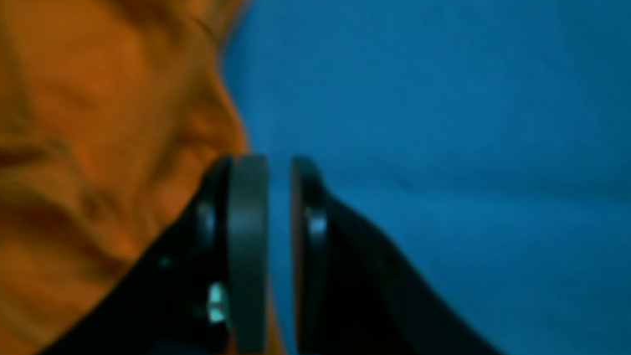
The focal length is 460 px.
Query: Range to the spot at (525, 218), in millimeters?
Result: 142 mm
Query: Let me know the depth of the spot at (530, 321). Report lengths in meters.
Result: 0.139 m
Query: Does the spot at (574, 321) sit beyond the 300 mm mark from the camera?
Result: No
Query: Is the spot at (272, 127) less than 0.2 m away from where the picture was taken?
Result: Yes
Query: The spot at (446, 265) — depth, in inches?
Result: 5.8 in
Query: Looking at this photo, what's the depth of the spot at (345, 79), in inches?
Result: 6.3 in
